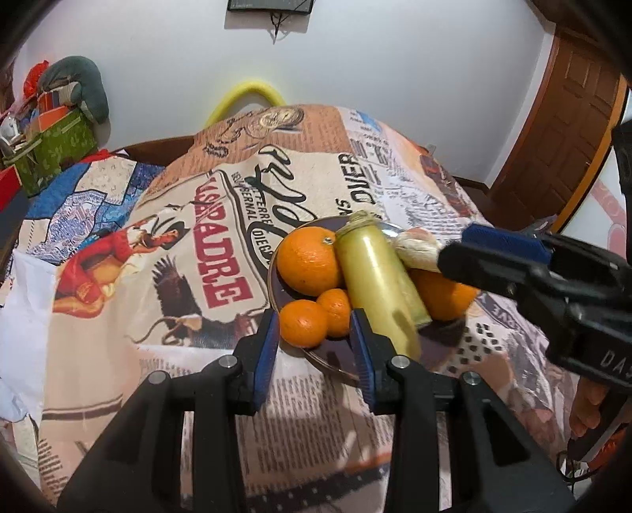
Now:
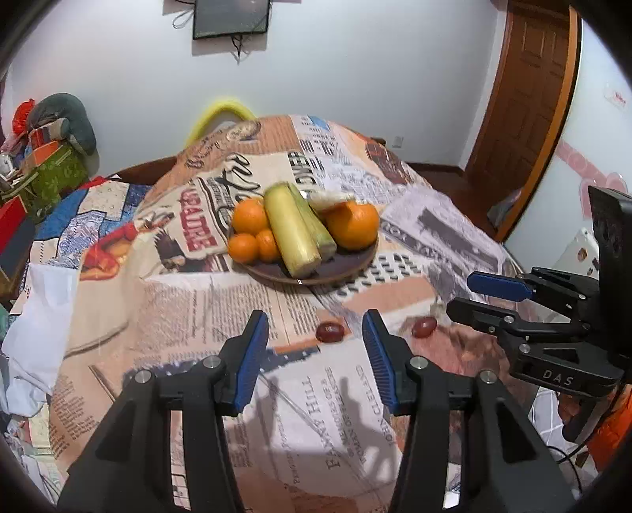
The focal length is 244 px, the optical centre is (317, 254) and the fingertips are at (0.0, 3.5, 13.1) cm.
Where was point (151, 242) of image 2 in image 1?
[149, 277]
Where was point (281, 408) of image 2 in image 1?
out of view
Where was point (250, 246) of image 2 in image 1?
[318, 327]
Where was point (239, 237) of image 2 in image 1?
[298, 306]
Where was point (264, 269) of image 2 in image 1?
[332, 356]
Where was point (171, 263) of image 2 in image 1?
[180, 325]
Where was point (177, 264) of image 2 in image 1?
[189, 329]
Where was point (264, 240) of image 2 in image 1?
[334, 308]
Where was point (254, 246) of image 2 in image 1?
[324, 326]
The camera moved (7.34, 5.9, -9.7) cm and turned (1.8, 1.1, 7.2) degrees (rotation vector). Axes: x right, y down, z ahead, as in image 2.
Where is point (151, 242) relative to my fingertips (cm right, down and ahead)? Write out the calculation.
Match in image 1: (149, 277)
Lens distortion: too large to triangulate
Depth by eye: about 26.5 cm
Right of the camera: about -21.6 cm
Down from the camera: about -1.5 cm
Offset = (right, down, depth) - fingertips = (-21.6, -1.5, 26.5) - (0.0, 3.5, 13.1) = (-21.6, -5.0, 13.4) cm
Would closing now pinch that exact spot? no
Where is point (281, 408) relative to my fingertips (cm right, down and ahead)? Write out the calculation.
Match in image 1: out of view, so can't triangulate
Depth by eye: about 16.5 cm
Right of the camera: about -2.9 cm
Down from the camera: about 12.3 cm
Offset = (right, down, depth) - fingertips = (-2.9, 12.3, 16.5) - (0.0, 3.5, 13.1) = (-2.9, 8.8, 3.4) cm
Would closing now pinch that exact spot? no
